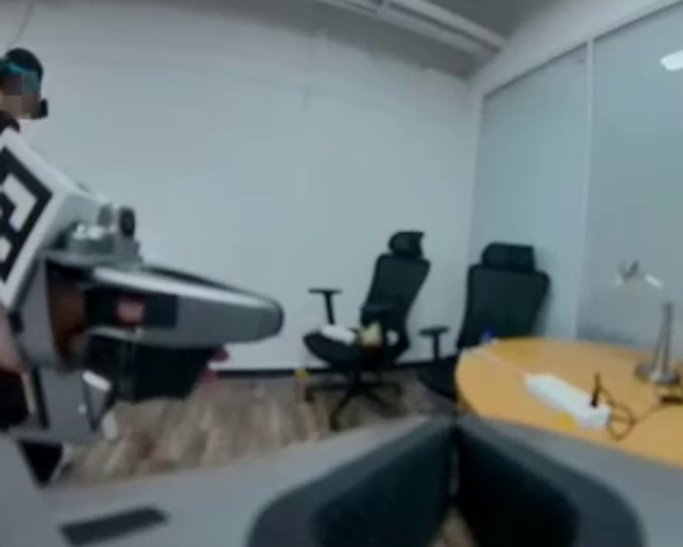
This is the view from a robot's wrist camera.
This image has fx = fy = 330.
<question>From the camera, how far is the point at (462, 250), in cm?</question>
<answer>259.2 centimetres.</answer>
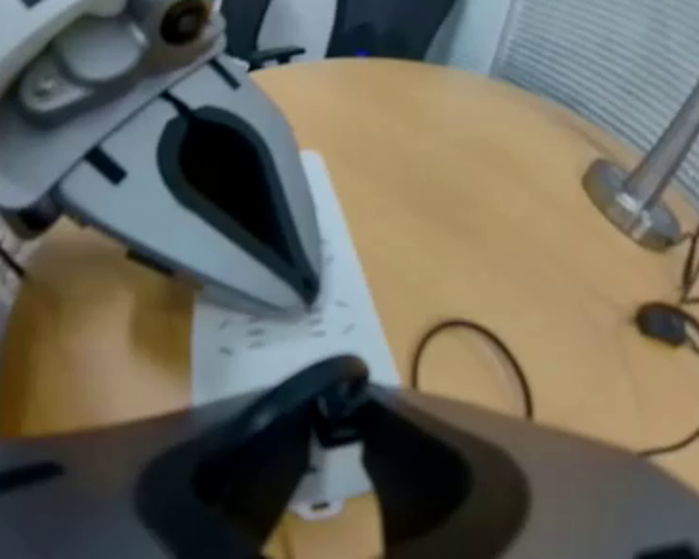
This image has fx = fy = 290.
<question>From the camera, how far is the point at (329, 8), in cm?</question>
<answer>128.4 centimetres.</answer>
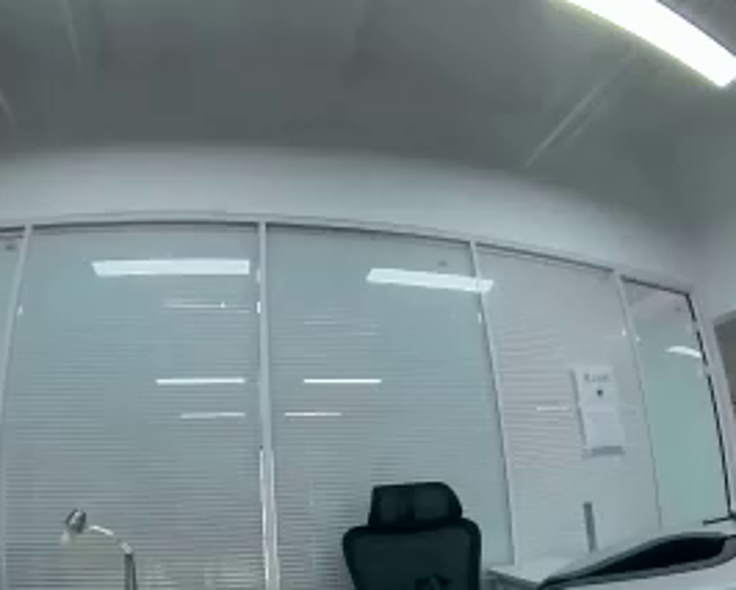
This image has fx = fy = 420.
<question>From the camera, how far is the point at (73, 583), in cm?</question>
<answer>105.7 centimetres.</answer>
